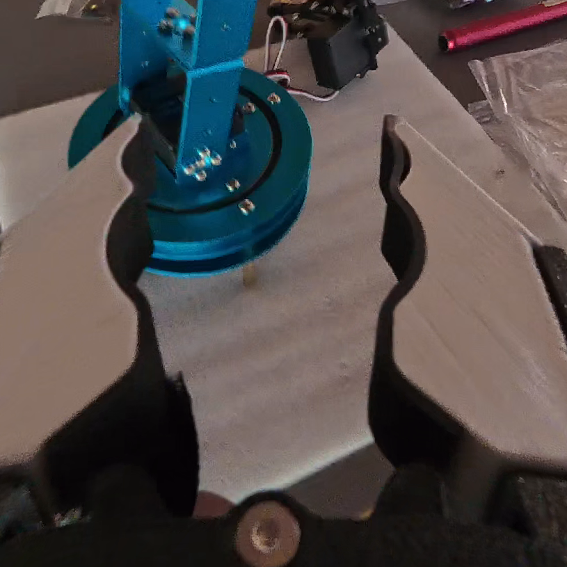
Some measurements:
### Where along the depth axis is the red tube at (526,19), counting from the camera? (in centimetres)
42

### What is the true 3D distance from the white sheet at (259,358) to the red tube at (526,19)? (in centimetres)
34

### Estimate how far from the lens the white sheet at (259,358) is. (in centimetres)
30

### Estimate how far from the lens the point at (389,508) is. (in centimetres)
6

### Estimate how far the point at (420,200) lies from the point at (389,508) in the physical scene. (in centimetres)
6

